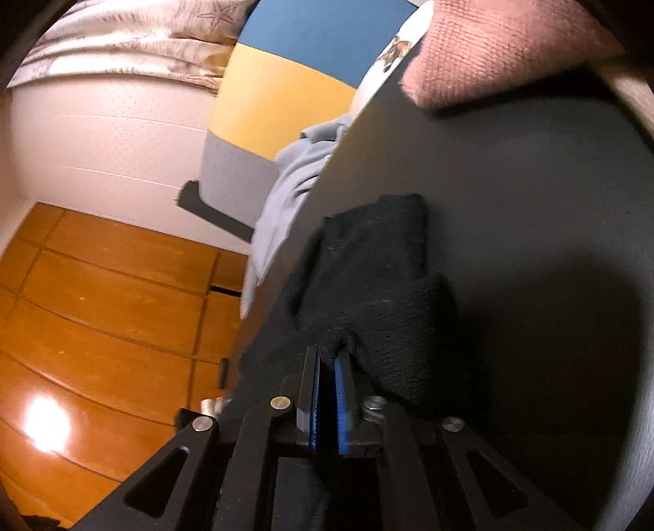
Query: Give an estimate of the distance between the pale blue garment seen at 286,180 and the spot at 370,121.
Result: 53.5 cm
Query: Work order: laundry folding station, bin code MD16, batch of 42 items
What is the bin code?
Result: MD16
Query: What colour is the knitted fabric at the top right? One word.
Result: Pink
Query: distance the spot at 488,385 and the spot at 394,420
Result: 4.4 cm
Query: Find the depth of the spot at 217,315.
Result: 132.3 cm
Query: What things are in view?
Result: Gripper, dark surface, several cloths, striped panel, tiled floor
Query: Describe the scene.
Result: A black gripper is at a bunched black cloth on a dark, smooth surface. Other fabrics lie along the surface's edge, near a blue, yellow and grey panel. Beyond it are a shiny orange-brown tiled floor and a pale wall.
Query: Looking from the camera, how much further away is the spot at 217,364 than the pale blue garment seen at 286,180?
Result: 46.8 cm
